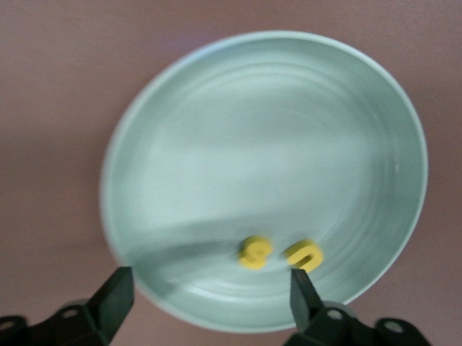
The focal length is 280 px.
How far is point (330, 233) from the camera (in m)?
0.205
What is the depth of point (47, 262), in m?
0.196
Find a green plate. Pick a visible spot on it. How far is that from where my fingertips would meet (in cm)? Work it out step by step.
Where the fingertips would meet: at (214, 275), depth ~ 16.4 cm
Green plate: at (216, 130), depth ~ 17.1 cm
Ahead = object depth - fingertip depth = 17.1 - 16.4 = 0.7 cm
Right of the fingertips ~ 0.1 cm
Down from the fingertips ~ -8.7 cm
Total distance = sqrt(ahead**2 + right**2 + down**2) = sqrt(0.7**2 + 0.1**2 + (-8.7)**2) = 8.7 cm
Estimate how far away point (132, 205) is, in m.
0.173
